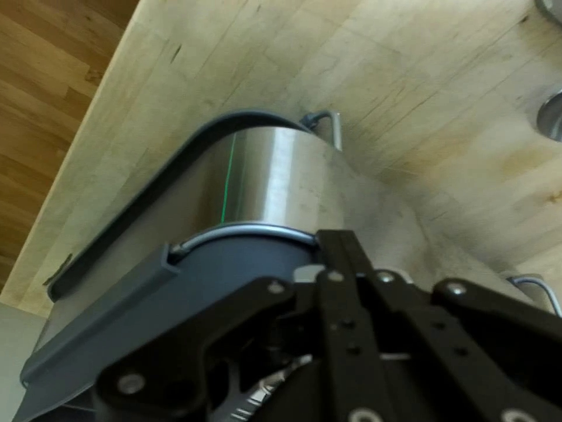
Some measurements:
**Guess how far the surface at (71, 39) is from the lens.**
The depth is 121 centimeters.

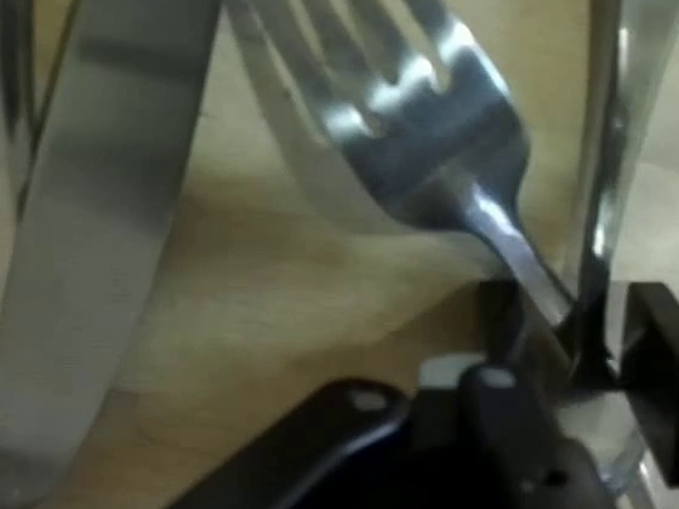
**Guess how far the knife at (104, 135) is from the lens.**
The depth is 14 centimeters.

